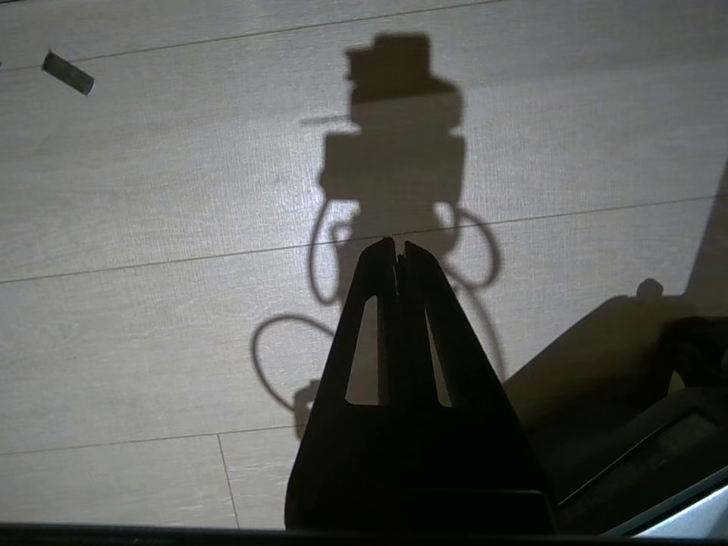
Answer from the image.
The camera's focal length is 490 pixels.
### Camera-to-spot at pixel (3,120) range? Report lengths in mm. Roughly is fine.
about 461 mm

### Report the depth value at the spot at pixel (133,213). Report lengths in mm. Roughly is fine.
about 483 mm

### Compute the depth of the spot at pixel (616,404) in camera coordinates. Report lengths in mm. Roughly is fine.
about 531 mm

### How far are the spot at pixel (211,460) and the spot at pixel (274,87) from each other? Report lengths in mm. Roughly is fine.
about 403 mm

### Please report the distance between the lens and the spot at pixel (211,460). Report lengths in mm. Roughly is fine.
about 552 mm

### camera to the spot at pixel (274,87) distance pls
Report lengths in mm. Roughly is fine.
about 456 mm

